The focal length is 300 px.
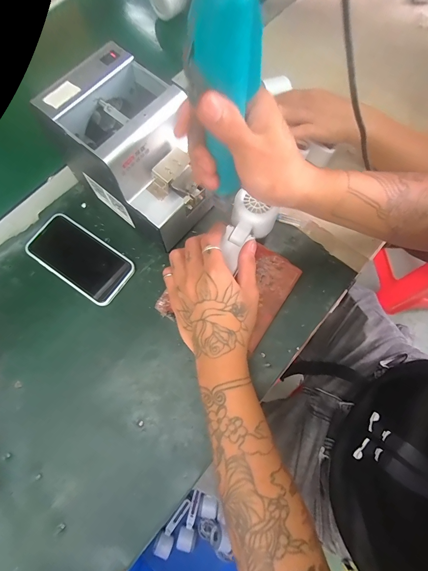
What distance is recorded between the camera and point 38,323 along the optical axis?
0.395 m

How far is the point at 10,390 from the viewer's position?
1.227ft

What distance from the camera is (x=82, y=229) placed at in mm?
428

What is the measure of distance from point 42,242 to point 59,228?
29 mm

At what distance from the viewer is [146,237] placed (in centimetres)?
43.6

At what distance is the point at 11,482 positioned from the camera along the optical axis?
34.6 cm

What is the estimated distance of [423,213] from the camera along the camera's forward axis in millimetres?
311

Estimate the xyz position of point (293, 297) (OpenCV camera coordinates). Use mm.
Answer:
(109, 17, 412)

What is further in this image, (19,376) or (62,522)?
(19,376)

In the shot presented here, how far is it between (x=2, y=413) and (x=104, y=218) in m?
0.285

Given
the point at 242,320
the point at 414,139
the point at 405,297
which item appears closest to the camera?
the point at 242,320

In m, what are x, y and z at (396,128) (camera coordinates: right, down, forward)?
(0.245, -0.210, 0.402)

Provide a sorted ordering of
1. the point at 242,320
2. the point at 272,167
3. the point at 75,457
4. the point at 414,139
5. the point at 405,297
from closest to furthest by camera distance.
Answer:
the point at 272,167
the point at 242,320
the point at 75,457
the point at 414,139
the point at 405,297

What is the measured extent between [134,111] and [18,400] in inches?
15.58

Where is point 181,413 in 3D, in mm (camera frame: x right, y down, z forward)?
(-40, 160, 373)

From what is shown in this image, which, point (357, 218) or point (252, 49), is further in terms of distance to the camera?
point (357, 218)

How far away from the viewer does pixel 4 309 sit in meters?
0.402

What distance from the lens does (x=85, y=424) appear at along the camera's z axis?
0.362 m

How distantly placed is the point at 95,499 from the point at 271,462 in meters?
0.208

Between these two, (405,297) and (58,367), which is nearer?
(58,367)

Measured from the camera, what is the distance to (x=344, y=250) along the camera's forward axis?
0.424 m

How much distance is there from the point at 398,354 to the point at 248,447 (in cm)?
36.5

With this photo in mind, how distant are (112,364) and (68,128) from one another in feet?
0.935
